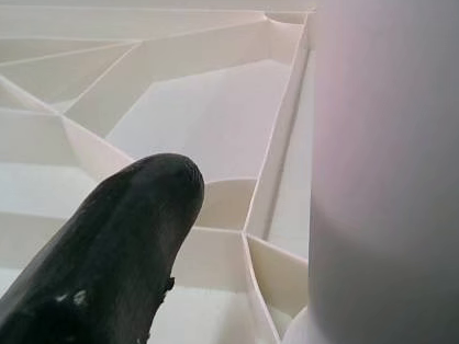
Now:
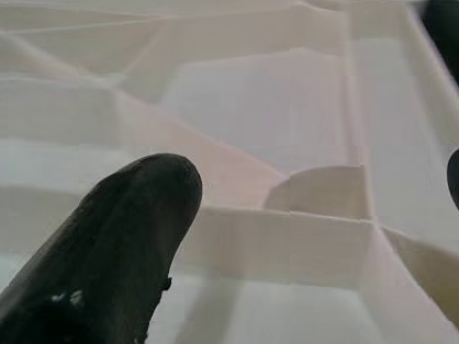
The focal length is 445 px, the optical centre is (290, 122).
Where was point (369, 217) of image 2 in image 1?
moved
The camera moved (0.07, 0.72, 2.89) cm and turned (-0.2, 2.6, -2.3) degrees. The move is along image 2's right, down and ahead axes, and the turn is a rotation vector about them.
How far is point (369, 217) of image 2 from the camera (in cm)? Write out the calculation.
Same point in image 1: it moved, so can't triangulate
Depth ≈ 13.9 cm
